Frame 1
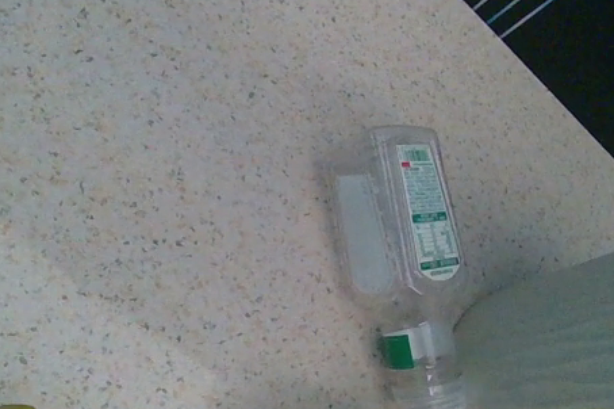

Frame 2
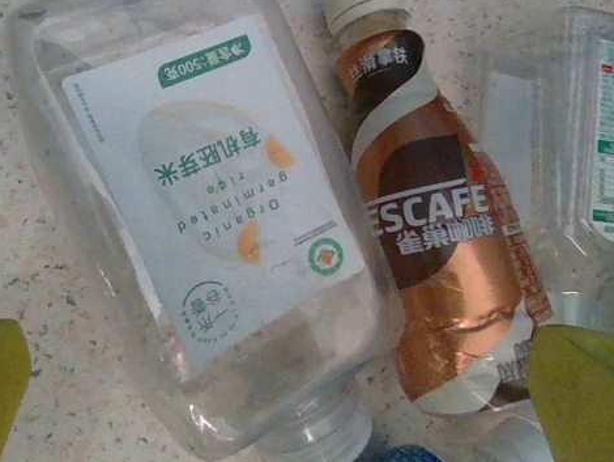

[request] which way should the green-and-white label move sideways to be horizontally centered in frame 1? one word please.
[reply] Left.
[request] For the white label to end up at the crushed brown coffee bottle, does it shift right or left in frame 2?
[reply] Right.
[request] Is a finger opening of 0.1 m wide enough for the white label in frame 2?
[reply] Yes.
